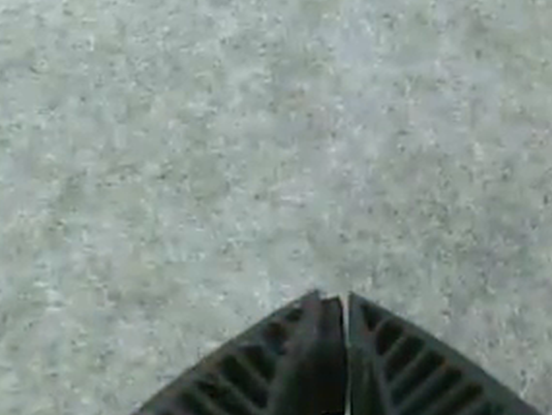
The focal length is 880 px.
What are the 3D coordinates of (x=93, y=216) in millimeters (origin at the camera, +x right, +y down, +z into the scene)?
(-39, 2, 197)

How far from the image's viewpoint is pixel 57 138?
20.5cm

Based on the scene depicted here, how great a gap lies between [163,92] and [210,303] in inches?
2.03

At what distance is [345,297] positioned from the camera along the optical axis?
0.19 metres

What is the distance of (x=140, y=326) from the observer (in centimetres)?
18.8

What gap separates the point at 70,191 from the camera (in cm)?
20.0

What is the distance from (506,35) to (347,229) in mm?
63

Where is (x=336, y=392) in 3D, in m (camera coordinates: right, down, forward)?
(0.009, 0.027, 0.128)

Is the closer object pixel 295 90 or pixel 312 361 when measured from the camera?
pixel 312 361

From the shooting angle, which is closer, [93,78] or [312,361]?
[312,361]

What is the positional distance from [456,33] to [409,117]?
2.6 centimetres

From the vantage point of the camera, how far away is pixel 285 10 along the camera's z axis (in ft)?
0.70

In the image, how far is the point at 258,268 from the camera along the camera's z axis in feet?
0.62

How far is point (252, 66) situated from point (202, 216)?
39 millimetres

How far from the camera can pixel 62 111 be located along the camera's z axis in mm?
207

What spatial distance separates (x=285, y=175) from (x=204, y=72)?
3.2 cm

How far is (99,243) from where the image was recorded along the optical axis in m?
0.20

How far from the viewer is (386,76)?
8.09 inches

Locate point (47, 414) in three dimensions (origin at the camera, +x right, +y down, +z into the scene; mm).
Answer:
(-45, 41, 183)

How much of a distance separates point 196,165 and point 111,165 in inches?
0.73
